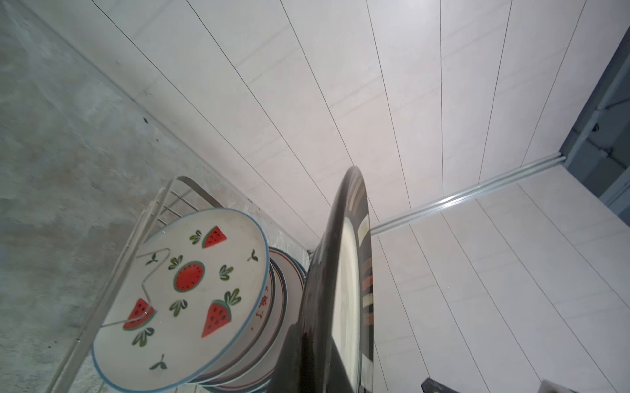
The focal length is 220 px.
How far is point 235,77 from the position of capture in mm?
454

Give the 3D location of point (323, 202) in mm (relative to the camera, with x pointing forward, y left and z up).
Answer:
(768, -62, 11)

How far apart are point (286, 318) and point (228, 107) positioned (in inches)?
16.90

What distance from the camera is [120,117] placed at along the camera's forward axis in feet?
1.21

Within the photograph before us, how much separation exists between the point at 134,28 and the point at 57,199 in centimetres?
30.4

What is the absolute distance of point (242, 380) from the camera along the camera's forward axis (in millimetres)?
258

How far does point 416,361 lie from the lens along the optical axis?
2.266ft

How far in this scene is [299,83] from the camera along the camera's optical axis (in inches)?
18.77

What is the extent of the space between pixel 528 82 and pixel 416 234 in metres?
0.51

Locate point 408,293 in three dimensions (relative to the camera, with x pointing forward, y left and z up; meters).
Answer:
(0.782, -0.366, -0.290)

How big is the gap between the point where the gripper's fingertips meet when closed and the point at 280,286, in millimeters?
227

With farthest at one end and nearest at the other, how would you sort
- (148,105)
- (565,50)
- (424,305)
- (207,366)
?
(424,305) → (565,50) → (148,105) → (207,366)

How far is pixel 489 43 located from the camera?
0.45 m

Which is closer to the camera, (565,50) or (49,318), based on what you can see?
(49,318)

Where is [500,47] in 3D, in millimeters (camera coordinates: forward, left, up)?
(460, -407, 313)

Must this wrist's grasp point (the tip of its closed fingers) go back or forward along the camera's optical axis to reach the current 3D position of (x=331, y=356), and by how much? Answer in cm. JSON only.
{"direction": "back", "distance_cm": 2.6}

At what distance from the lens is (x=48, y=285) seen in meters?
0.23

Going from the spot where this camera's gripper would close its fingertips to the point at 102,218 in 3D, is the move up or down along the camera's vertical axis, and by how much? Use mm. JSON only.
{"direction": "up", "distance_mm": 36}

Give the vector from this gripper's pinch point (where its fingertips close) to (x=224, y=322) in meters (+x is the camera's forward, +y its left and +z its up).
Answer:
(0.124, 0.081, -0.058)

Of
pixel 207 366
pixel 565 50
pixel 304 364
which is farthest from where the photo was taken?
pixel 565 50

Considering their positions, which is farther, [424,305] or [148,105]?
[424,305]

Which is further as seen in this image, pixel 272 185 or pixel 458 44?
pixel 272 185

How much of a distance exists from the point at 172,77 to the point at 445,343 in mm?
975

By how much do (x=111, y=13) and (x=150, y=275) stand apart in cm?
41.3

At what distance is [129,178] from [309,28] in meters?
0.40

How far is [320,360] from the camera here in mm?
69

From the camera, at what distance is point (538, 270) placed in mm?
647
